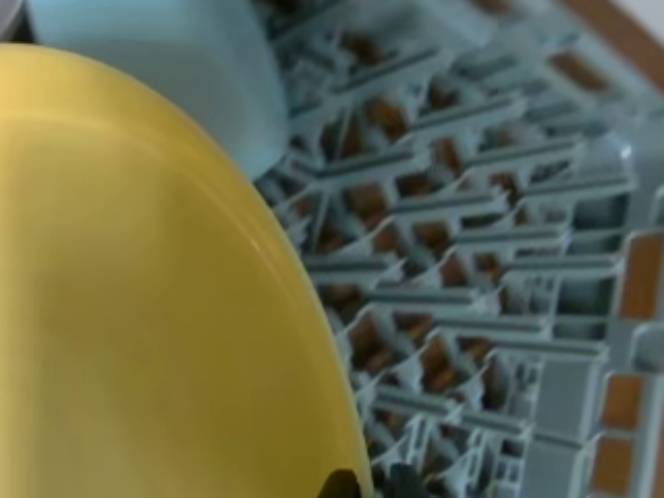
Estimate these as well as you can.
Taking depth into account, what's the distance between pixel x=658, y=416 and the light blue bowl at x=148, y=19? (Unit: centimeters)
34.2 cm
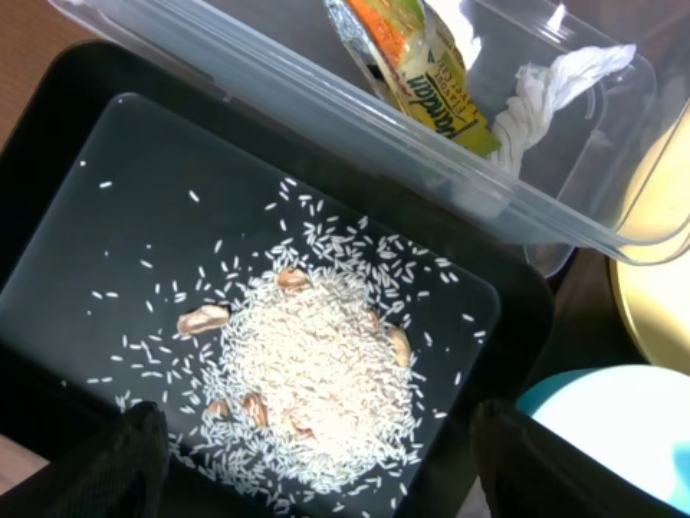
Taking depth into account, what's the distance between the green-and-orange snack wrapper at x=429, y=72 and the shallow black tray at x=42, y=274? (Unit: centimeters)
23.5 cm
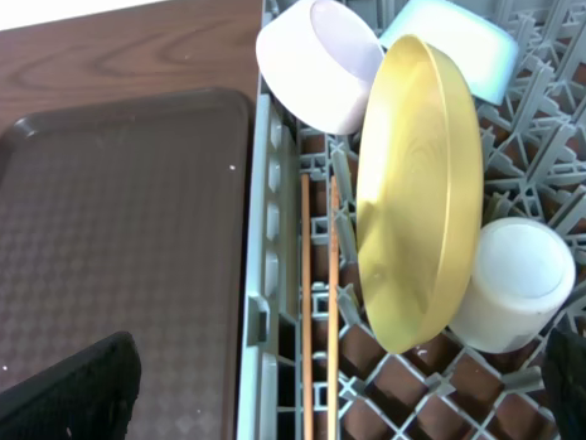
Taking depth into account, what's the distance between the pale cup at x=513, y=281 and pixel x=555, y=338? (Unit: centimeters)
14.0 cm
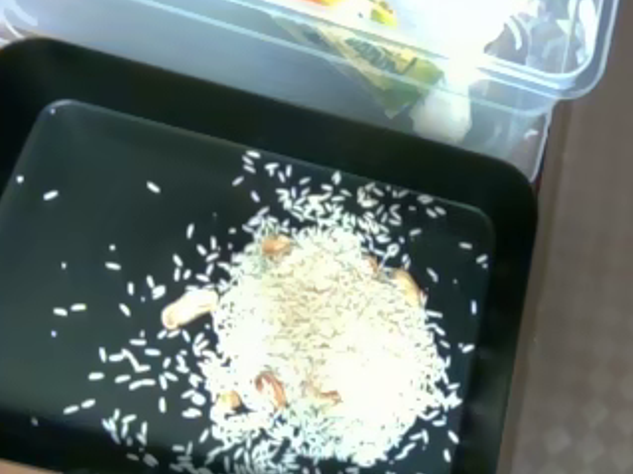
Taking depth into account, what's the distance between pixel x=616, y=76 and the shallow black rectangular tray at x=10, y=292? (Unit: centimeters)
35.6 cm
